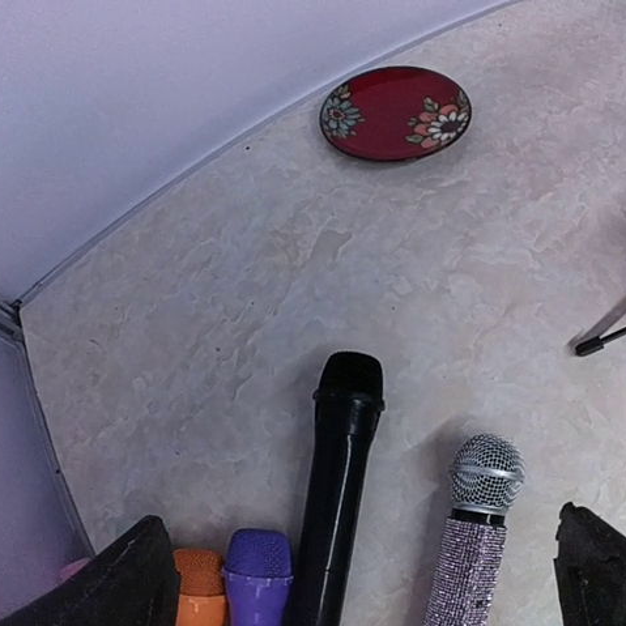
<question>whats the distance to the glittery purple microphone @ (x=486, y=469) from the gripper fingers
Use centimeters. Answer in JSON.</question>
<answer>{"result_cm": 19.0}</answer>
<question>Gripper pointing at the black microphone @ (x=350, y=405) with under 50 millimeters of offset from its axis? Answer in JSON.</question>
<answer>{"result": false}</answer>
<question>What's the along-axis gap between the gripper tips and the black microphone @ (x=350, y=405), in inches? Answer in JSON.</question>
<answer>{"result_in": 7.1}</answer>
